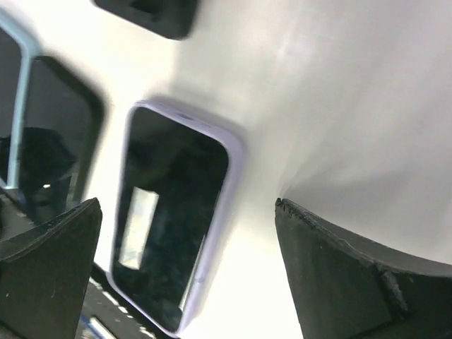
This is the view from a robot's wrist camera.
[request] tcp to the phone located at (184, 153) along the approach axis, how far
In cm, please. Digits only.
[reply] 3.0
